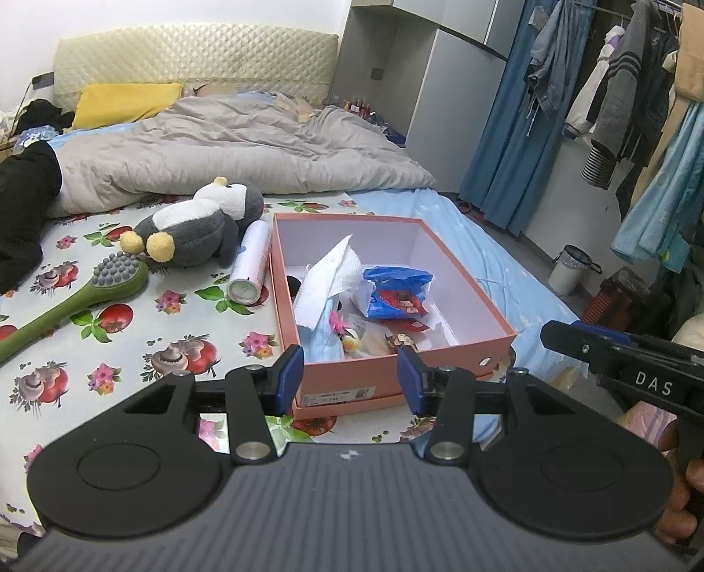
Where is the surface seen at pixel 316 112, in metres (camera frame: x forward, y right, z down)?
(1.338, -0.155, -0.730)

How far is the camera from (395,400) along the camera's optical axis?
0.42 m

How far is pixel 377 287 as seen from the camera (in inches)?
22.03

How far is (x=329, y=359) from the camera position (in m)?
0.44

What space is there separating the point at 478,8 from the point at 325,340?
2254 millimetres

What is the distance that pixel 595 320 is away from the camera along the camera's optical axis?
4.456ft

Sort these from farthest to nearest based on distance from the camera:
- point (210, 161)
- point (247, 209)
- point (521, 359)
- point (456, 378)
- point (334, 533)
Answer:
1. point (210, 161)
2. point (247, 209)
3. point (521, 359)
4. point (456, 378)
5. point (334, 533)

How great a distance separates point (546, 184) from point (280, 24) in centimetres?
216.9

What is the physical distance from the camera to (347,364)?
1.119 ft

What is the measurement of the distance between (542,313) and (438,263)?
0.33 metres

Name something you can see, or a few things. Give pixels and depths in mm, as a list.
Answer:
- blue curtain [515, 131]: 2072 mm
- bed [466, 229]: 959 mm
- wardrobe [453, 88]: 1895 mm

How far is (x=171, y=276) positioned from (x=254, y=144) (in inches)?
23.24

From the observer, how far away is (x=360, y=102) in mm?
2127

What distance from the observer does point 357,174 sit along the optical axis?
3.180 feet

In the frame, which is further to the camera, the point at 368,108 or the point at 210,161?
the point at 368,108

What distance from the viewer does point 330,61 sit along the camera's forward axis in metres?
1.84

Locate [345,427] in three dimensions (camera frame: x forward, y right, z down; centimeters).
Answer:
(40.1, -0.8, 19.8)

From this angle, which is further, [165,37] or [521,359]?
[165,37]
